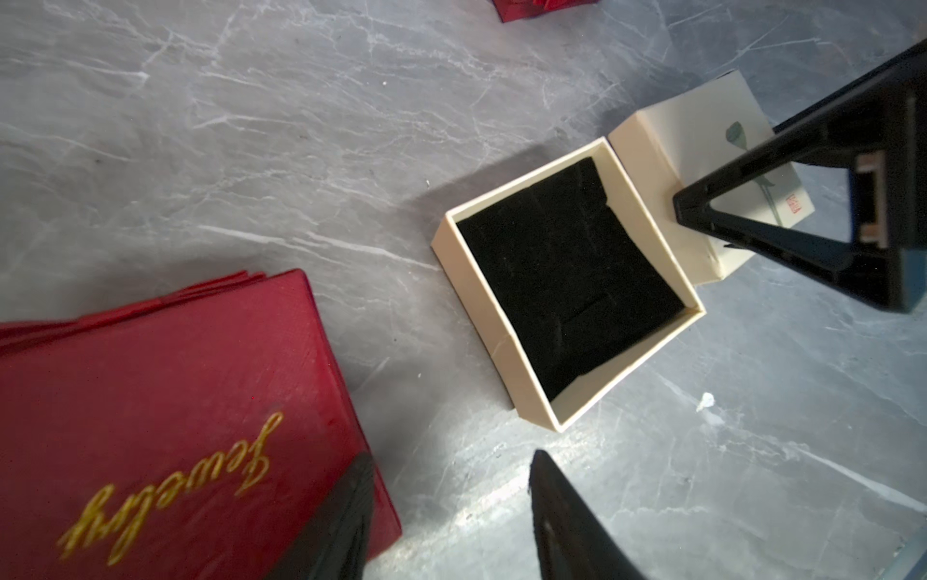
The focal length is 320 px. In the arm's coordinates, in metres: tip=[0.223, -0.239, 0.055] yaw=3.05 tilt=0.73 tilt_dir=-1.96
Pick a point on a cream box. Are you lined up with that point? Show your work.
Cream box: pixel (484, 321)
Spot straight below the gripper: (427, 436)
Gap right in the image ≈ 0.020 m
Gap up in the image ≈ 0.044 m
Image right, in the arm's axes = (cos(yaw), sin(yaw)) = (cos(3.05), sin(3.05)) = (-0.996, 0.091)
Image up, in the arm's axes = (-sin(yaw), cos(yaw)) = (-0.091, -0.996)
Move = gap right · image right + gap up · image up = 0.020 · (-0.996, 0.091) + 0.044 · (-0.091, -0.996) = (-0.024, -0.042) m
Target = tip + move = (0.223, -0.239) + (-0.024, -0.042) = (0.199, -0.281) m
Distance to move = √((-0.024)² + (-0.042)²) = 0.048 m
Lined up (within 0.02 m)? 0.048 ≥ 0.02, so no
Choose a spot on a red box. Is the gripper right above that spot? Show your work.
Red box: pixel (175, 402)
Spot straight below the gripper: (427, 436)
Gap right in the image ≈ -0.075 m
Gap up in the image ≈ 0.018 m
Image right, in the arm's axes = (cos(yaw), sin(yaw)) = (cos(3.05), sin(3.05)) = (-0.996, 0.091)
Image up, in the arm's axes = (-sin(yaw), cos(yaw)) = (-0.091, -0.996)
Move = gap right · image right + gap up · image up = -0.075 · (-0.996, 0.091) + 0.018 · (-0.091, -0.996) = (0.073, -0.025) m
Target = tip + move = (0.223, -0.239) + (0.073, -0.025) = (0.296, -0.264) m
Distance to move = √(0.073² + (-0.025)²) = 0.077 m
Lined up (within 0.02 m)? 0.077 ≥ 0.02, so no
